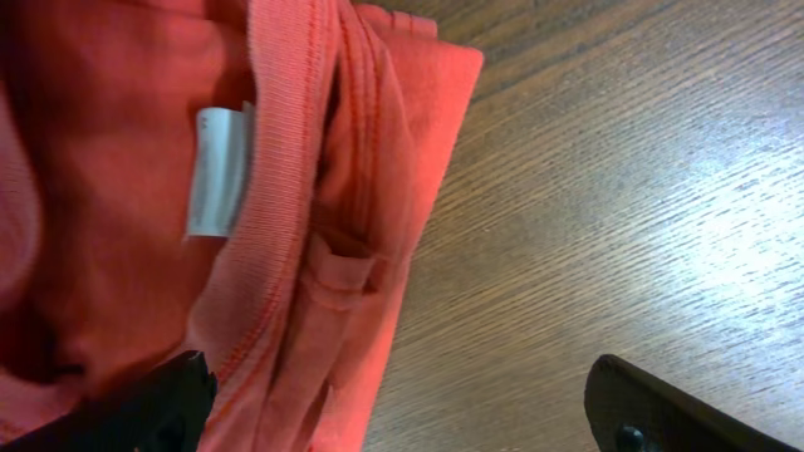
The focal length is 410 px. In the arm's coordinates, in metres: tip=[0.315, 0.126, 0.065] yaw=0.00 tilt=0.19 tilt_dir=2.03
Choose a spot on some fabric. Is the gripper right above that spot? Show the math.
Fabric: pixel (314, 251)
Spot straight below the gripper: (414, 261)
Offset right in the image ≈ -0.023 m
Offset up in the image ≈ 0.023 m
Image right, in the arm's axes = (cos(yaw), sin(yaw)) = (cos(0.00), sin(0.00)) = (1.000, 0.000)
Image up, in the arm's axes = (-sin(yaw), cos(yaw)) = (0.000, 1.000)
Move = offset right × image right + offset up × image up = -0.023 × (1.000, 0.000) + 0.023 × (0.000, 1.000) = (-0.023, 0.023) m
Goal = tip + move = (0.315, 0.126) + (-0.023, 0.023) = (0.292, 0.149) m
Length of the move = √((-0.023)² + 0.023²) = 0.033 m
Lined up (within 0.02 m)? 0.033 ≥ 0.02, so no
